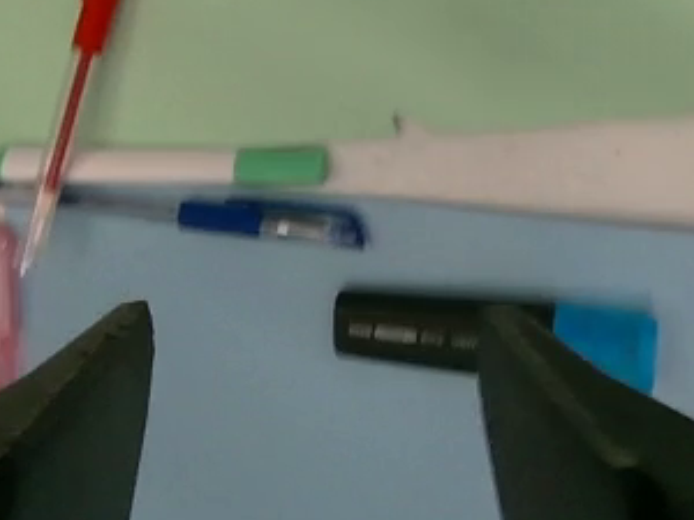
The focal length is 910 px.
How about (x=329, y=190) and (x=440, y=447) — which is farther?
(x=440, y=447)

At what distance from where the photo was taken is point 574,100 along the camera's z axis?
0.288 meters

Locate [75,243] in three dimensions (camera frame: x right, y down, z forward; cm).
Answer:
(-10.1, -0.6, 33.6)

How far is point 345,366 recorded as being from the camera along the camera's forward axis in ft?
1.087

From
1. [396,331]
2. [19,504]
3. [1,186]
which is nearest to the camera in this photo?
[19,504]

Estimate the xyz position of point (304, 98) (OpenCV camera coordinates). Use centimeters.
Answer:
(-1.5, -5.5, 30.4)

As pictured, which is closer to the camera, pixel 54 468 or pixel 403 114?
pixel 54 468

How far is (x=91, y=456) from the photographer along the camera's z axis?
0.358ft

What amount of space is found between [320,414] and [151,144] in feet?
0.380

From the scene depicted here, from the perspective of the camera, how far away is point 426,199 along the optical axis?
308 mm

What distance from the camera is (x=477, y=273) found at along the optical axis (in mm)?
312

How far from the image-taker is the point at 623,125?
0.290 metres

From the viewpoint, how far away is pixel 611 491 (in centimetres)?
8.3

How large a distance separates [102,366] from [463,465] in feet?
0.785

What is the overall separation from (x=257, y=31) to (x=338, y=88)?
3.3 cm

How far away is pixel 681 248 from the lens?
29.6cm

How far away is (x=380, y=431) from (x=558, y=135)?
0.124m

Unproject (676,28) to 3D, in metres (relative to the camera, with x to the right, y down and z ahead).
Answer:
(0.101, -0.071, 0.276)

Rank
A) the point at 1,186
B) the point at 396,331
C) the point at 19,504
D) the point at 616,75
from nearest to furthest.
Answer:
the point at 19,504, the point at 616,75, the point at 396,331, the point at 1,186

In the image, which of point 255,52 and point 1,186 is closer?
point 255,52

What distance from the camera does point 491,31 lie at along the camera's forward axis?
0.286 m

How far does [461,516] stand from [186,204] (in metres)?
0.151

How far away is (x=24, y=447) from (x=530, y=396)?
59 mm
